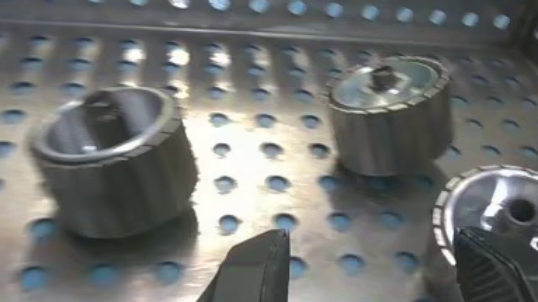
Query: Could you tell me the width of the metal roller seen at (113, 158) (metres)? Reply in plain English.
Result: The real-world width of the metal roller seen at (113, 158) is close to 0.035 m.
